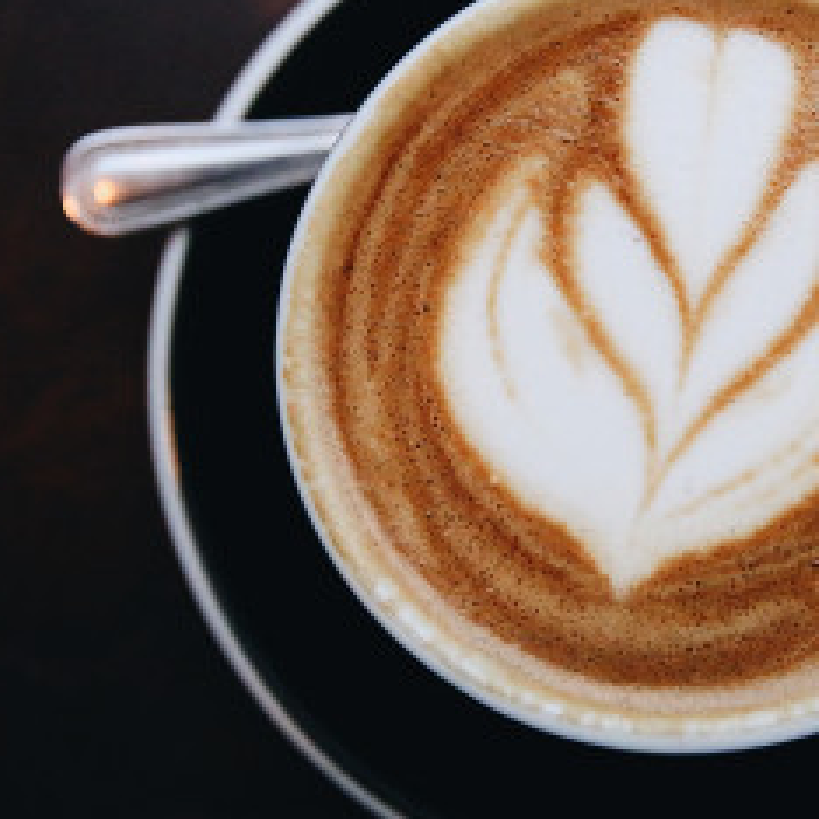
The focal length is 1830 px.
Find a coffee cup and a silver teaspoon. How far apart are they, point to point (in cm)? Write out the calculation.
Coffee cup: pixel (684, 348), depth ≈ 24.1 cm
Silver teaspoon: pixel (187, 169), depth ≈ 25.1 cm
Gap across the image ≈ 7.2 cm
Depth gap = 25.1 - 24.1 = 1.0 cm
Total distance = √(gap across the image² + depth gap²) = √(7.2² + 1.0²) = 7.3 cm
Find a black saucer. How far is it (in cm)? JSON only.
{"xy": [603, 789], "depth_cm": 27.3}
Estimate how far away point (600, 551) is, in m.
0.24
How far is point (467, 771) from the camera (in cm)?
27.1
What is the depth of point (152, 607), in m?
0.29
